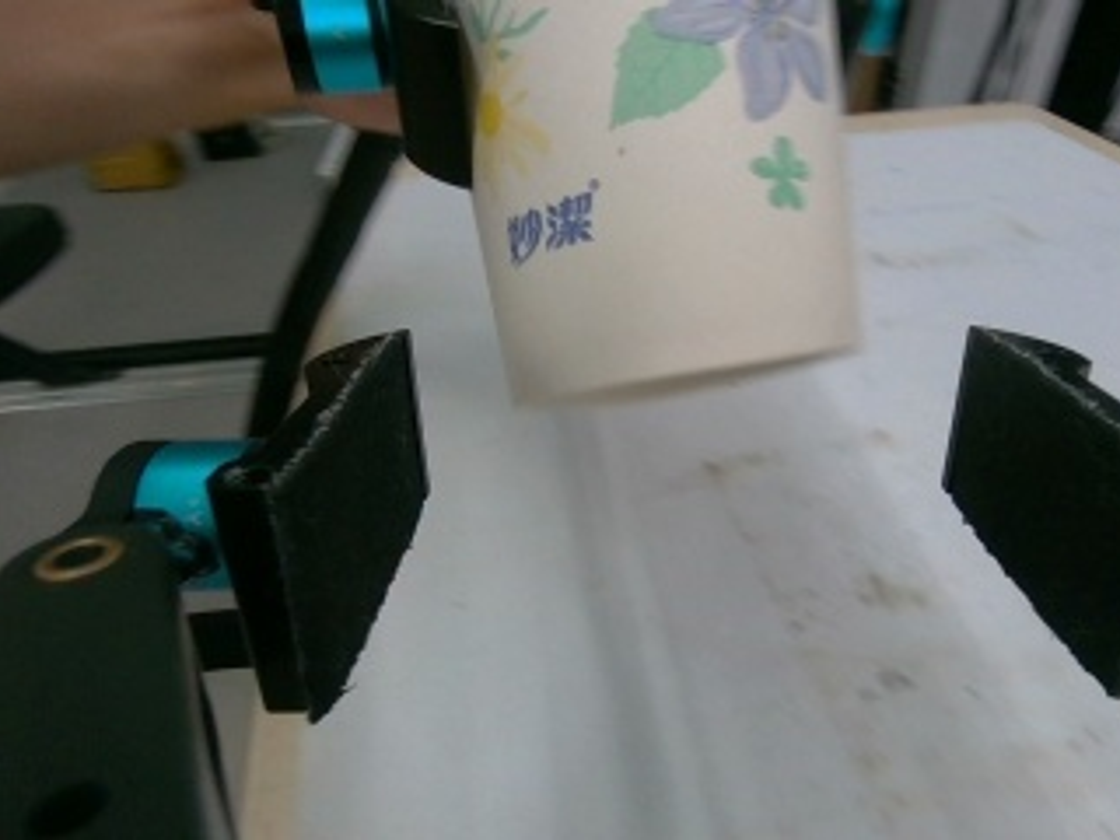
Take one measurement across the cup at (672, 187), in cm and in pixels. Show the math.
Actual size ≈ 5.2 cm
Opposite edges: (472, 204), (842, 173)
Apparent size = √((842 - 472)² + (204 - 173)²) = 371 px
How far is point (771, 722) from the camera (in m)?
0.20
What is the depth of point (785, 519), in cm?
26.0
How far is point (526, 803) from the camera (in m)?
0.19
